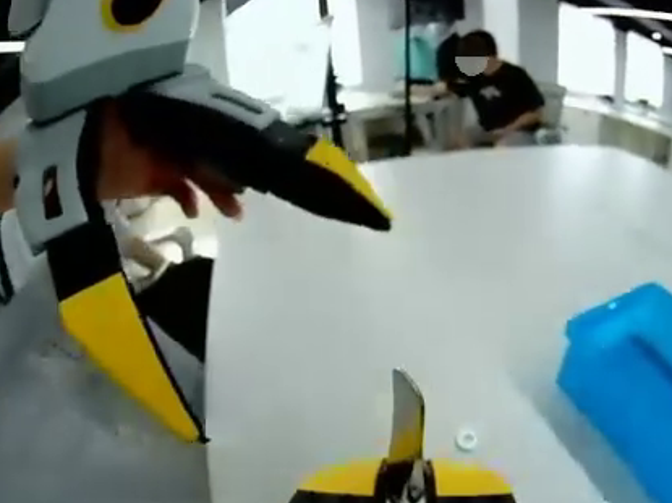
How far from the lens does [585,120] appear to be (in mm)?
2277

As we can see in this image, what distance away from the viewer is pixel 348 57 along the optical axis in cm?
375.0

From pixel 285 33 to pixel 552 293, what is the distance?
13.813 feet

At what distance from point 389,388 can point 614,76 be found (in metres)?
5.975

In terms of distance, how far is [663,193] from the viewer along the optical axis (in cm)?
48.1

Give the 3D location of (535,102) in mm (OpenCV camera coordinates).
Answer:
(1129, -941, 1662)

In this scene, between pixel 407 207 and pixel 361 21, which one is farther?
pixel 361 21

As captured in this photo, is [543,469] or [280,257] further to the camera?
[280,257]

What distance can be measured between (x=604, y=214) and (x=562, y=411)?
39.8 cm

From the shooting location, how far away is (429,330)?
0.269 metres

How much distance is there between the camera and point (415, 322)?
282mm

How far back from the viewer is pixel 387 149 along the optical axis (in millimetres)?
2554

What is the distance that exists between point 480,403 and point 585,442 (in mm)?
80

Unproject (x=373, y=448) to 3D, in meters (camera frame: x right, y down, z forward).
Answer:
(0.019, 0.122, 0.186)

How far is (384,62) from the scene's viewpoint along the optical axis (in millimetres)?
3859

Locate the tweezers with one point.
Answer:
(405, 429)

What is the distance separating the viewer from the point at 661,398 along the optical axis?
0.483 ft

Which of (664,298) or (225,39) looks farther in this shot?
(225,39)
